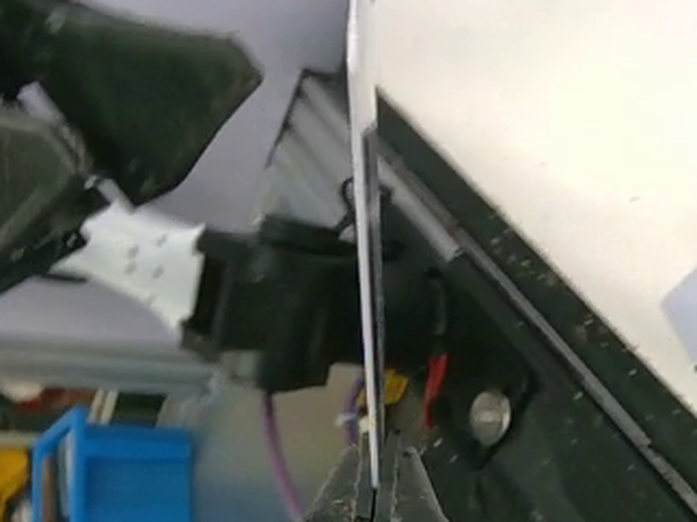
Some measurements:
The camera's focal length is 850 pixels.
[request] Compute the depth difference, point x=229, y=165 minus point x=665, y=268. Tell me briefly.
[reply] Roughly 38.5 centimetres farther from the camera.
[request] Who is nearer to the camera, point x=240, y=16 or point x=568, y=451? Answer in a sentence.
[reply] Point x=568, y=451 is closer to the camera.
[request] Depth reading at point x=22, y=514? Answer in a sentence.
[reply] That's 254.9 centimetres.
[request] How far away from the viewer does point x=9, y=361 sit? Answer in a sentence.
[reply] The camera is 71.8 centimetres from point x=9, y=361.
[request] Camera-to-point x=119, y=149 range? Answer in a sentence.
[reply] I'd say 26.5 centimetres.
[request] What's the length of the vector from point x=240, y=16 to point x=229, y=165? Tell me briefly.
[reply] Estimated: 12.7 centimetres.
[request] For the log: distance between point x=119, y=149 and point x=9, y=361? Tell me briefly.
[reply] Approximately 51.3 centimetres.
[request] Between point x=568, y=451 and point x=22, y=514, what's the distance? Tell me briefly.
[reply] About 250.0 centimetres.
